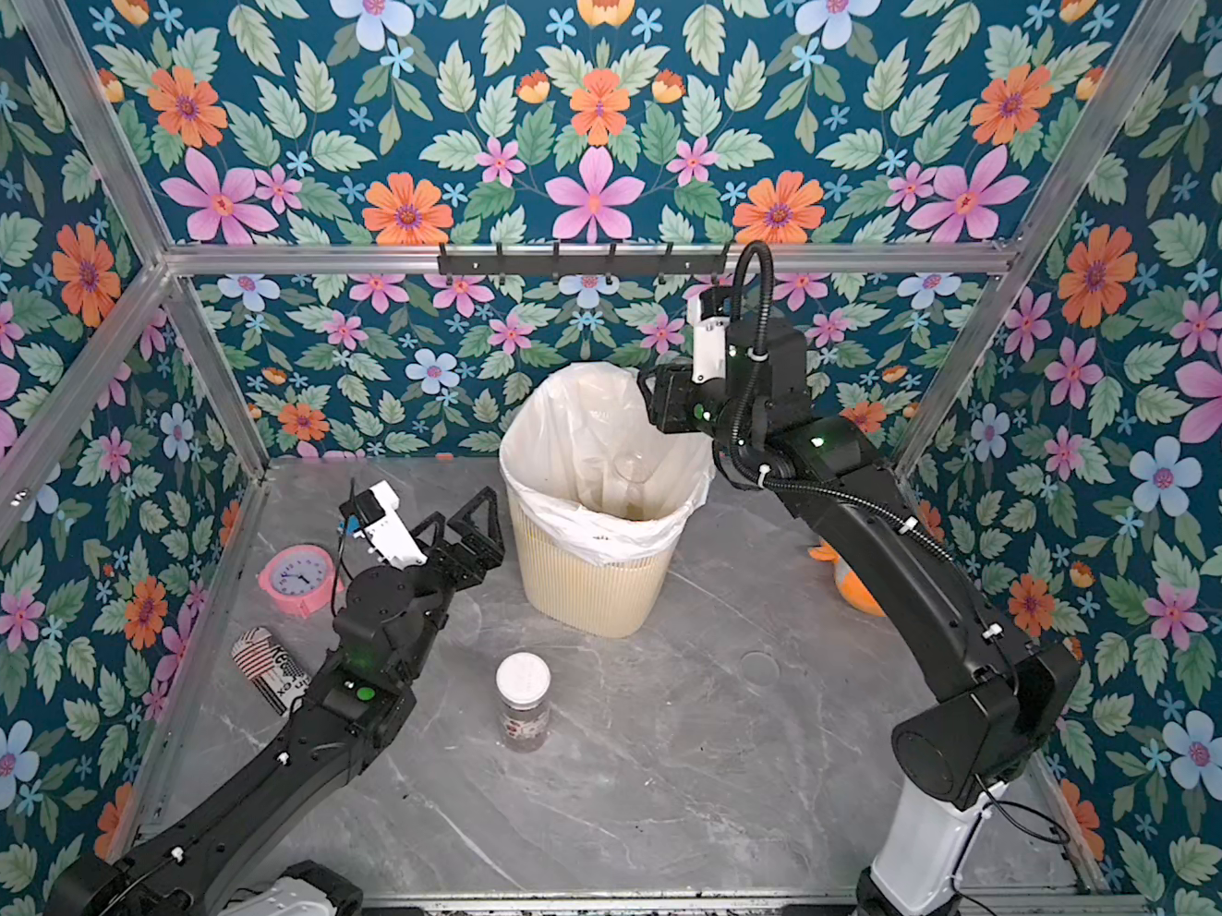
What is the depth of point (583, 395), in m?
0.932
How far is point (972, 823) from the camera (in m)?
0.547
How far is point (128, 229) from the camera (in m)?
0.894
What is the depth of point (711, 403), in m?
0.656
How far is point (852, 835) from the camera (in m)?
0.830
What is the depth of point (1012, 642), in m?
0.479
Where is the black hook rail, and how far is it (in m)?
(501, 262), 0.945 m
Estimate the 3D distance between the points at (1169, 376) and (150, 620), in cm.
129.7
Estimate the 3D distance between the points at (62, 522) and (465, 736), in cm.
55.3
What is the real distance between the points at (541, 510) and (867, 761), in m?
0.549
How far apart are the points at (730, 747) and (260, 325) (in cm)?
92.7
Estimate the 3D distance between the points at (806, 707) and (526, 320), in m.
0.699
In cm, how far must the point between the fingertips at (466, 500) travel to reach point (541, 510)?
8.7
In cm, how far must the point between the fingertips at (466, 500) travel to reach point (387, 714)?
25.4
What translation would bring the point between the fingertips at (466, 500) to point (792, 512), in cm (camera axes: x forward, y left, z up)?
-17.7, -29.6, -1.5
